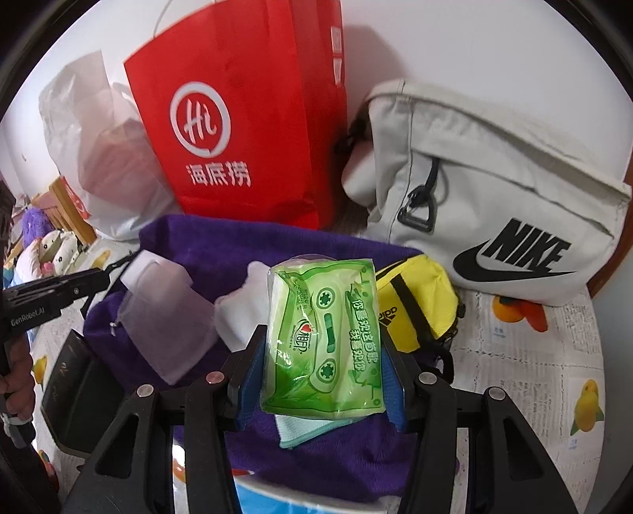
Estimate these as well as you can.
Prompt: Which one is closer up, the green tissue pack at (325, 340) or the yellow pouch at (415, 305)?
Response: The green tissue pack

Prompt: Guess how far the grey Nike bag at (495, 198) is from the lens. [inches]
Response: 5.9 in

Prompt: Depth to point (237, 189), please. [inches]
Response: 9.6 in

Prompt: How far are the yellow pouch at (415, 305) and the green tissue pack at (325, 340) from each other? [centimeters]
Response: 9.3 cm

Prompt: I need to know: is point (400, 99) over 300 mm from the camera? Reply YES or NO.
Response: NO

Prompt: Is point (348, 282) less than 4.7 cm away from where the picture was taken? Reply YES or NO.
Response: NO

